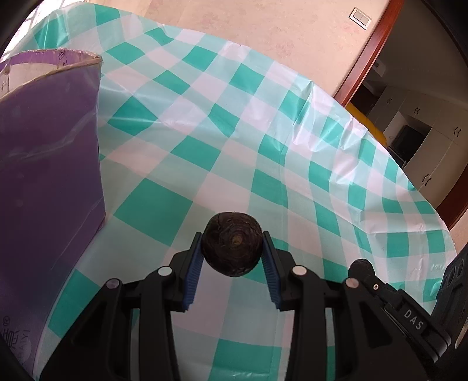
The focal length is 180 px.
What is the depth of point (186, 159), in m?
0.22
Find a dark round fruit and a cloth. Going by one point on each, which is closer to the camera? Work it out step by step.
Dark round fruit: pixel (231, 238), depth ≈ 10.7 cm
Cloth: pixel (207, 127), depth ≈ 28.4 cm
Depths: 10.7 < 28.4
Closer to the camera: dark round fruit
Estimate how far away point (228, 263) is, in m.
0.10
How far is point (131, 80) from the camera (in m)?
0.19
